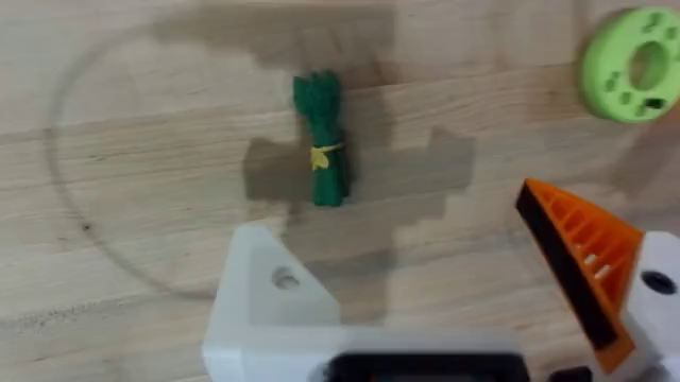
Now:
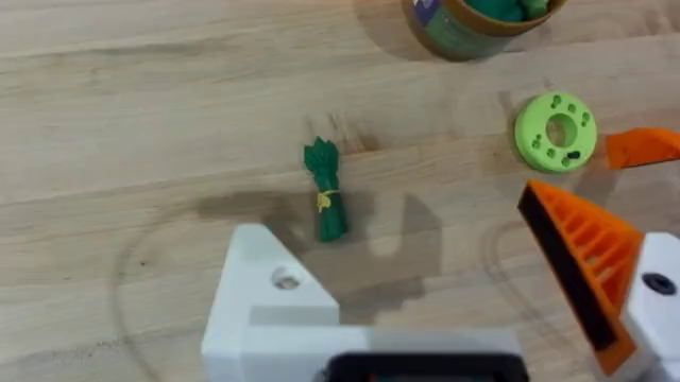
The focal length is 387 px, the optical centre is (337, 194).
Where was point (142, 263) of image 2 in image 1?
[86, 227]
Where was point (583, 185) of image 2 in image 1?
[649, 137]
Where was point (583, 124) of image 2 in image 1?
[678, 59]
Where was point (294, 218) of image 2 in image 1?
[280, 172]
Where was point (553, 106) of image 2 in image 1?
[644, 30]
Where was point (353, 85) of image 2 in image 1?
out of view
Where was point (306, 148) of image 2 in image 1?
[297, 80]
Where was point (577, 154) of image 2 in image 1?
[660, 102]
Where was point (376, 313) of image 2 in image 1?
[377, 281]
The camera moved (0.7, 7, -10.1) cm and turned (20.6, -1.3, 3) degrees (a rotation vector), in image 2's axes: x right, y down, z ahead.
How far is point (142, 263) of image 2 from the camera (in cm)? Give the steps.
In image 1: (86, 227)
Lens distortion: small
Without the rotation = (86, 227) rotated by (-20.6, 1.3, -3) degrees = (78, 392)
Disparity in y = 392 - 263 = 129 px
Pixels from centre = 392 - 194 = 198 px
Depth = (focal length * move down - pixels from centre * move ahead) / disparity = (387 * 7 - 198 * (-10.1)) / 129 = (2709 - (-1999.8)) / 129 = 4708.8 / 129 = 36.5 cm
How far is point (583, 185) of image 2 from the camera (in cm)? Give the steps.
In image 1: (649, 137)
Lens distortion: small
Without the rotation = (649, 137) rotated by (-20.6, 1.3, -3) degrees = (665, 261)
Disparity in x = 665 - 583 = 82 px
Pixels from centre = 665 - 337 = 328 px
Depth = (focal length * move right - pixels from centre * move ahead) / disparity = (387 * 0.7 - 328 * (-10.1)) / 82 = (270.9 - (-3312.8)) / 82 = 3583.7 / 82 = 43.7 cm
